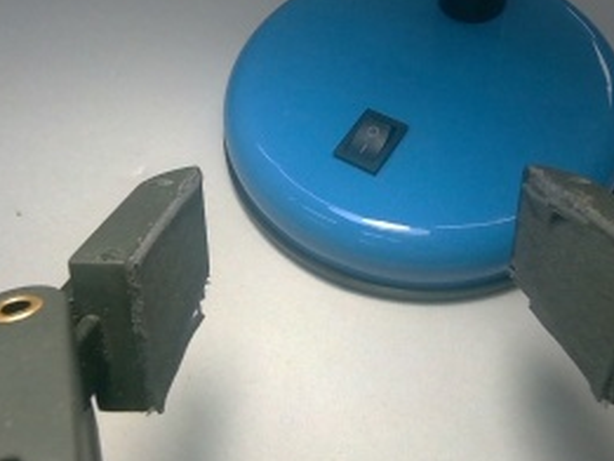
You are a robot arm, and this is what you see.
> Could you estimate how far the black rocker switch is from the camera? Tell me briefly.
It's roughly 16.1 cm from the lens.
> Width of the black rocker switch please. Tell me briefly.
1.5 cm or so.
